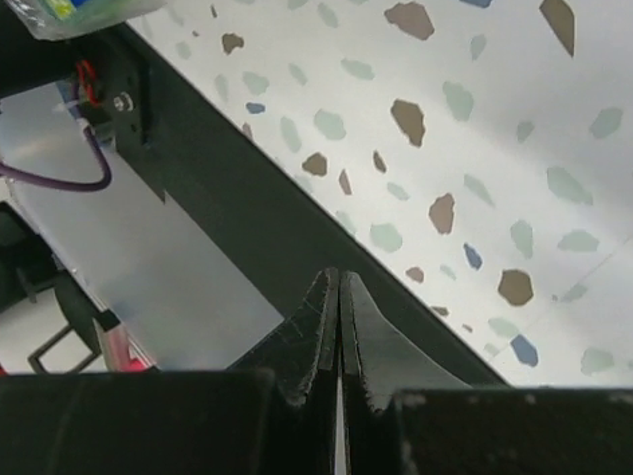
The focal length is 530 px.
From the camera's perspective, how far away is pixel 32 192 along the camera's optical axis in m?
0.744

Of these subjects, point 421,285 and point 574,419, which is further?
point 421,285

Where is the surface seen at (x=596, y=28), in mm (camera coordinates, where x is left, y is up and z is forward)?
(-76, 57, 137)

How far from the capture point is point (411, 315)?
259mm

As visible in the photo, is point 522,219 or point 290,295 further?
point 290,295

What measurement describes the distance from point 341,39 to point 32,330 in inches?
91.31

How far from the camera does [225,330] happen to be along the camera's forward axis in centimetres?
45.3

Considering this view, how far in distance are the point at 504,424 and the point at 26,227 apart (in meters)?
2.571

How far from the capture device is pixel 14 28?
1.102 ft

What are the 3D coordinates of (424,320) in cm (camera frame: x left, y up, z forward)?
(-5.2, -3.9, 25.2)

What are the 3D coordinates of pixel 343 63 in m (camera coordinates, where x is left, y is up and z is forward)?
(-0.011, 0.070, 0.211)

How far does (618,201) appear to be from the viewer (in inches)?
6.15

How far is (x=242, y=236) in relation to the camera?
345 millimetres

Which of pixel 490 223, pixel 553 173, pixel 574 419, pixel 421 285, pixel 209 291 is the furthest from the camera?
pixel 209 291

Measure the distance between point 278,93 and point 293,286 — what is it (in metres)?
0.125

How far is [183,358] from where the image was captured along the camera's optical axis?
59.9 cm

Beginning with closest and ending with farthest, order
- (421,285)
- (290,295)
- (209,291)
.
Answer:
(421,285) → (290,295) → (209,291)

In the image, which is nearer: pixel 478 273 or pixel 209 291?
pixel 478 273

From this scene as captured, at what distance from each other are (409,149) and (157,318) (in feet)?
1.488

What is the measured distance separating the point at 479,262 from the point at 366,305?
0.372 ft

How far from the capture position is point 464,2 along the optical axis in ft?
0.526

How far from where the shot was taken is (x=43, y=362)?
1929mm

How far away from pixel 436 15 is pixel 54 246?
78.4cm
